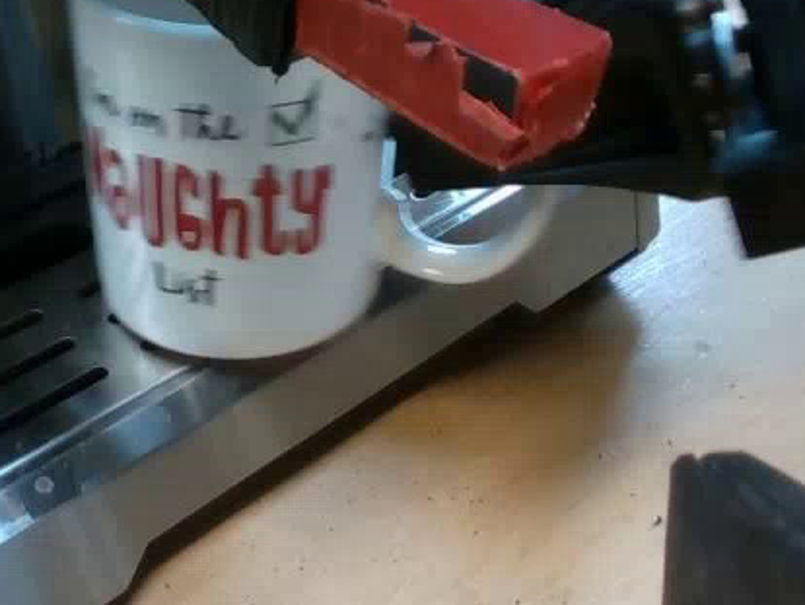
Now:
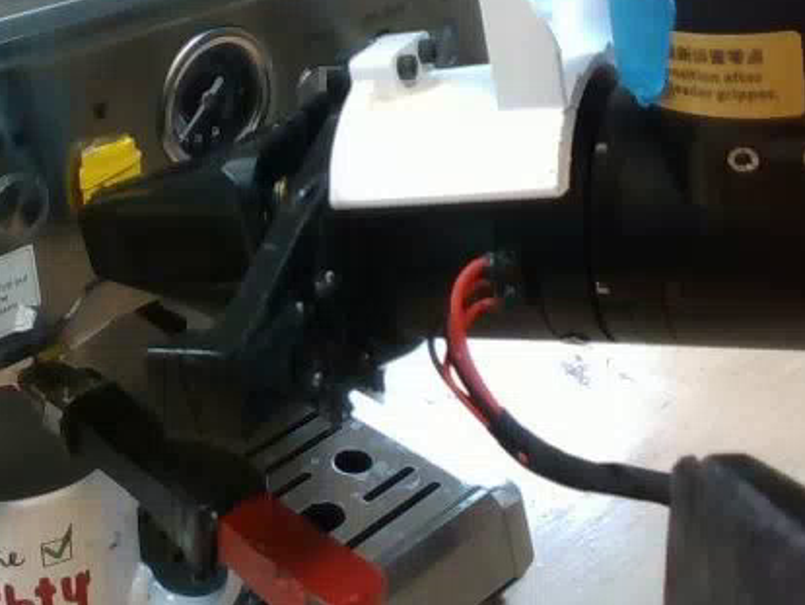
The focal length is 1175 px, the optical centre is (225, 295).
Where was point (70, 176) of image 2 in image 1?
out of view
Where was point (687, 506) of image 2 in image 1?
on the gripper
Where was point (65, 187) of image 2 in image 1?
out of view
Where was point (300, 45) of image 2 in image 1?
out of view
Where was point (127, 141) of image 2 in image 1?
out of view
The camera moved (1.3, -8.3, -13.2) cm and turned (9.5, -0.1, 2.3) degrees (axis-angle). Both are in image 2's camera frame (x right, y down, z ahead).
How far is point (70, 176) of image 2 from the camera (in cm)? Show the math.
In image 1: out of view, so can't triangulate
Depth by eye ≈ 33.1 cm
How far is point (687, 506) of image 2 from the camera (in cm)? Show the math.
In image 1: it moves with the camera, so can't triangulate
Depth by eye ≈ 11.3 cm
